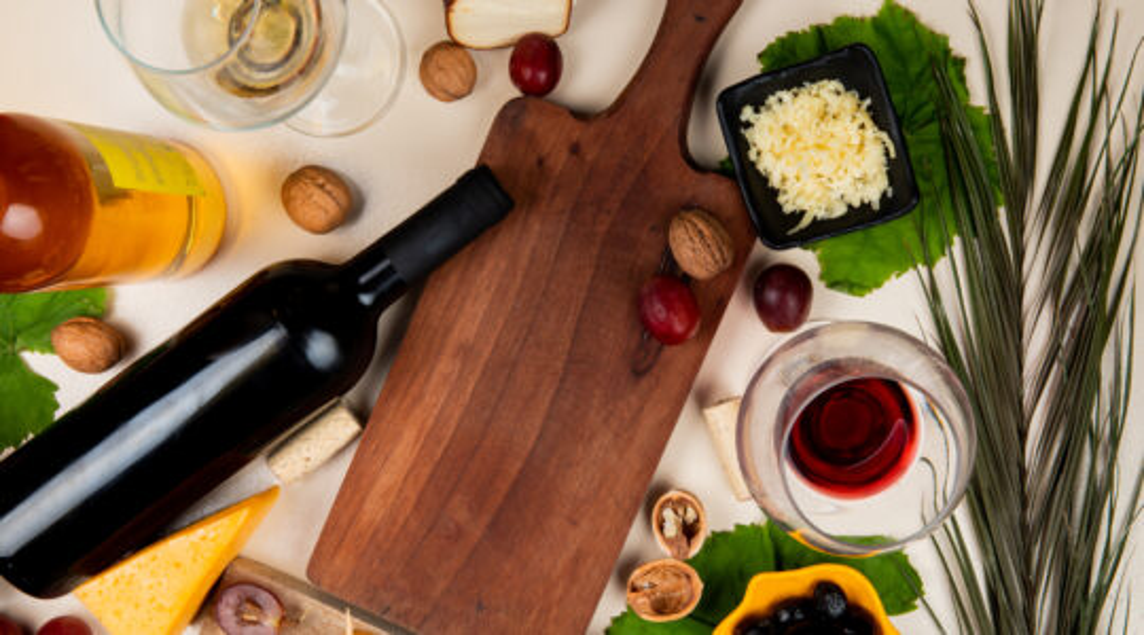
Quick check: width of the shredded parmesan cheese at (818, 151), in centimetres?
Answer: about 7.7 centimetres
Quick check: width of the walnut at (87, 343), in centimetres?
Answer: about 3.6 centimetres
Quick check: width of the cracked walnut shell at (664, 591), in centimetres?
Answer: about 3.0 centimetres
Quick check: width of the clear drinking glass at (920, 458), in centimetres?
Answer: about 10.1 centimetres
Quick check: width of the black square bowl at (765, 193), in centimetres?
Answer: about 9.4 centimetres
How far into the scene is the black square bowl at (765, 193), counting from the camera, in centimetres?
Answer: about 62.7 centimetres
